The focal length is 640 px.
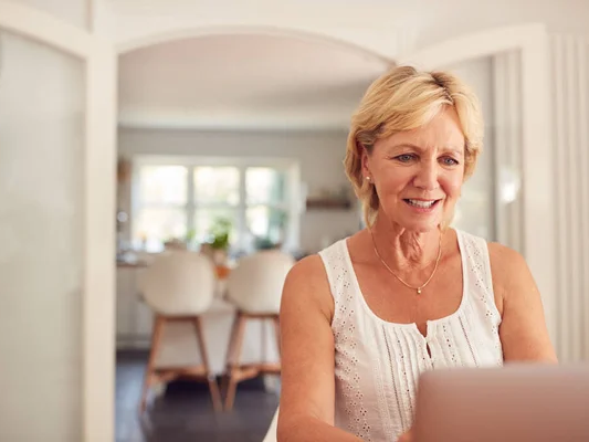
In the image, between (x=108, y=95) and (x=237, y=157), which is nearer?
(x=108, y=95)

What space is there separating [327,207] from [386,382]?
793 cm

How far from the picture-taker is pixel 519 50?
3.09 metres

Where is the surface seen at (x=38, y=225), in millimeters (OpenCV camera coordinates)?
(-1186, 23, 2962)

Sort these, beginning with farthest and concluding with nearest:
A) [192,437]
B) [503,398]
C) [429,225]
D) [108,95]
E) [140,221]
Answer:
[140,221] → [192,437] → [108,95] → [429,225] → [503,398]

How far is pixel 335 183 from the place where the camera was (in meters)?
9.28

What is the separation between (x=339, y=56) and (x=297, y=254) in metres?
3.63

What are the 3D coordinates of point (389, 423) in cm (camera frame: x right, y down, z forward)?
(18, 39, 122)

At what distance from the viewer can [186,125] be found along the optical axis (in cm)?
869

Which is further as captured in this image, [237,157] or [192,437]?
[237,157]

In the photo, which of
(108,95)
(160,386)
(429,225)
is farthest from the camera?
(160,386)

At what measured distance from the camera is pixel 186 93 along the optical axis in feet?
22.9

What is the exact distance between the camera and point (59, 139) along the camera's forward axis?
3013 mm

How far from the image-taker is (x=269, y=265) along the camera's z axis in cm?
443

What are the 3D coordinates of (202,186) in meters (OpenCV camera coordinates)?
(-1.30, -0.49, 9.09)

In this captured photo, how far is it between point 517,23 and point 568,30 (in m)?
0.27

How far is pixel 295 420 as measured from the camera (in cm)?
106

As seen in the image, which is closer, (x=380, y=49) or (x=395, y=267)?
(x=395, y=267)

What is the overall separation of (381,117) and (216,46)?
4.33 m

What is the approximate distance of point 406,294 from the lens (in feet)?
4.29

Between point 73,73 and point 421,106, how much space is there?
2.30 m

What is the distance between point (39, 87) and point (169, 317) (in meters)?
1.91

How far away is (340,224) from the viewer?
9317mm
